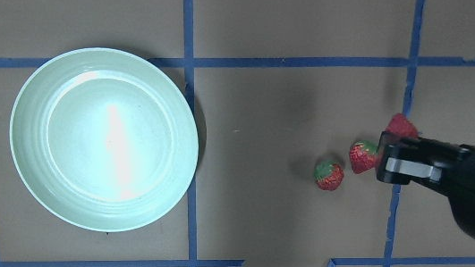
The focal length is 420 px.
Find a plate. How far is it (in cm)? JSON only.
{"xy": [105, 147], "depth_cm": 46.2}
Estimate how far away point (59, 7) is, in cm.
42.5
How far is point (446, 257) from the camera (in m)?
0.515
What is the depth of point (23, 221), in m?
0.491
